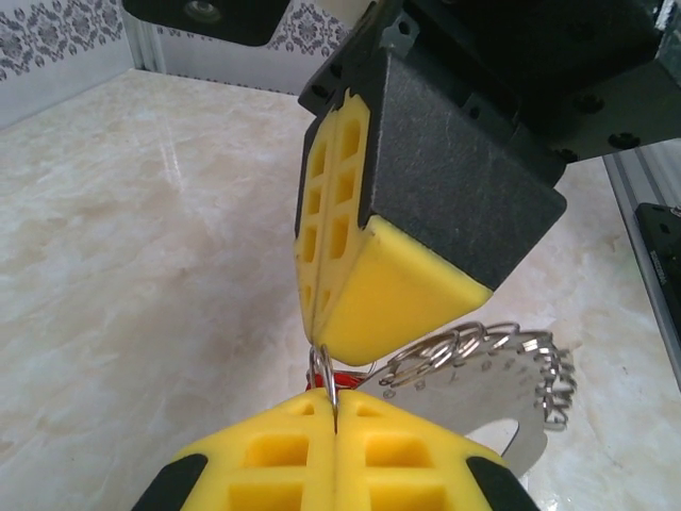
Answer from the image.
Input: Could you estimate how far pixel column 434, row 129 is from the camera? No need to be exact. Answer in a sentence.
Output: The estimated depth of pixel column 434, row 129 from the camera is 9 cm.
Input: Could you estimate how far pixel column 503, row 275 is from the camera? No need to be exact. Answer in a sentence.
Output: The estimated depth of pixel column 503, row 275 from the camera is 10 cm.
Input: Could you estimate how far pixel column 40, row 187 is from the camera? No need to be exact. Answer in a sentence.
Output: The estimated depth of pixel column 40, row 187 from the camera is 42 cm.
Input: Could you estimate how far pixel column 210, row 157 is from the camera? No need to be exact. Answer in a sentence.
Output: The estimated depth of pixel column 210, row 157 from the camera is 47 cm.
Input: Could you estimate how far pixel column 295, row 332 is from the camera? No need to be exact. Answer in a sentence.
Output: The estimated depth of pixel column 295, row 332 from the camera is 29 cm.
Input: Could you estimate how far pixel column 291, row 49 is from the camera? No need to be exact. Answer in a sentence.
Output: The estimated depth of pixel column 291, row 49 from the camera is 66 cm.
